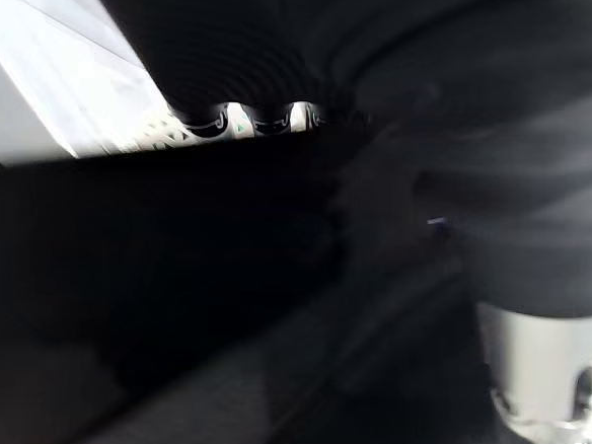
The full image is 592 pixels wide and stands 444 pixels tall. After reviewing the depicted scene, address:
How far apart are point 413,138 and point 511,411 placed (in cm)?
6.7

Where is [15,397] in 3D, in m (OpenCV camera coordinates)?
(-0.071, 0.045, 0.080)

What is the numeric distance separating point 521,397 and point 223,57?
0.10 metres

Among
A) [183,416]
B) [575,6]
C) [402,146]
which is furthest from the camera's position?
[183,416]

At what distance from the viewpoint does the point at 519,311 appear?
0.06 metres

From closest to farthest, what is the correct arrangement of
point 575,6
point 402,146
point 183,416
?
point 575,6
point 402,146
point 183,416

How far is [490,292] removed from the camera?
0.07 meters

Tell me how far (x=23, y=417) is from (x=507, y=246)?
117 mm

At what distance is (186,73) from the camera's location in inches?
2.85

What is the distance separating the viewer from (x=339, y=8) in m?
0.05

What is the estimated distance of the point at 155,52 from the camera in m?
0.07

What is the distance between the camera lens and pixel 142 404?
0.266 feet

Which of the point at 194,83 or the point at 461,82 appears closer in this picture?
the point at 461,82

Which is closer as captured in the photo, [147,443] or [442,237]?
[147,443]

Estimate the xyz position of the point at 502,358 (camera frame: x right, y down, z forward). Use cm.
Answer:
(4.6, 3.1, 6.7)

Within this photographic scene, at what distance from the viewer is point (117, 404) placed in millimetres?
81

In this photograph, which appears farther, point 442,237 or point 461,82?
point 442,237

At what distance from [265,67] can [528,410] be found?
0.305 feet

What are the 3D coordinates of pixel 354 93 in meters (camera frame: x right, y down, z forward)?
(0.010, -0.022, 0.057)

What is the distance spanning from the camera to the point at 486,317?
0.07 meters

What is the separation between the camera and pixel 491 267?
0.06 meters

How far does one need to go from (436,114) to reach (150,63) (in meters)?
0.07

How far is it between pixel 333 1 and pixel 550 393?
0.278 feet
